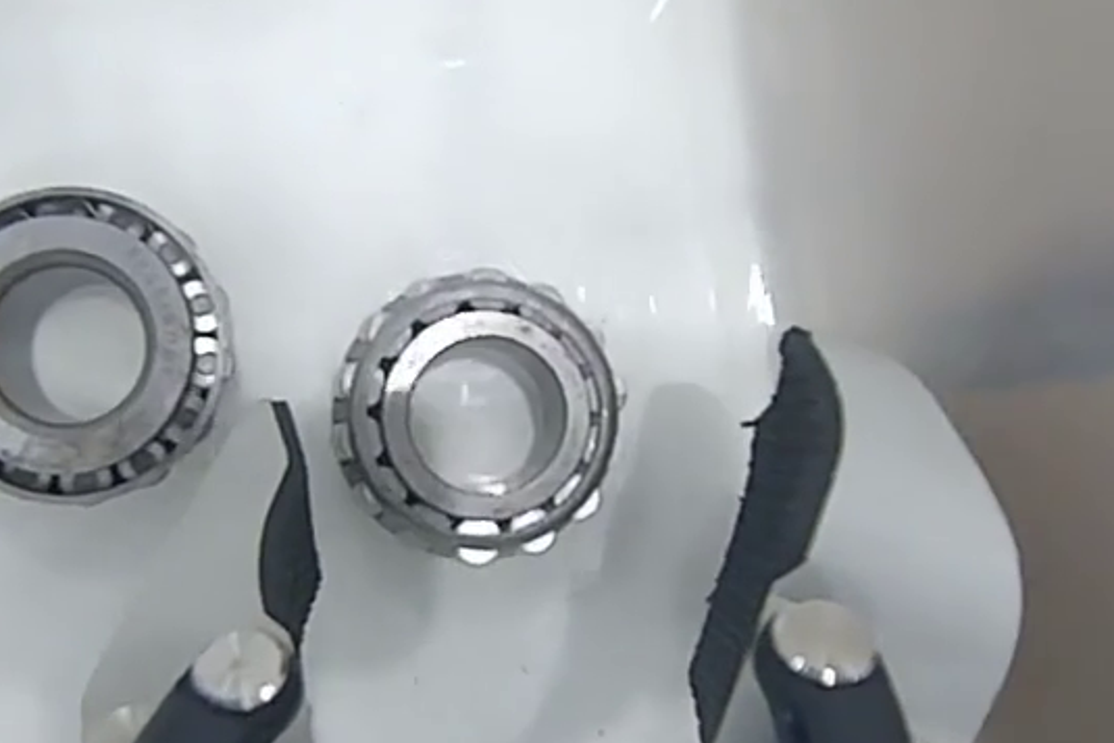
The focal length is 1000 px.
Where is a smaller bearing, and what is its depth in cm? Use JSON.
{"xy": [477, 411], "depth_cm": 13.2}
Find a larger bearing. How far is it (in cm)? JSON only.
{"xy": [65, 371], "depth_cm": 12.7}
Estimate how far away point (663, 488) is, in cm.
13.8
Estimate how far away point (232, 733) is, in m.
0.082
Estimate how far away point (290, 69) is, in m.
0.138
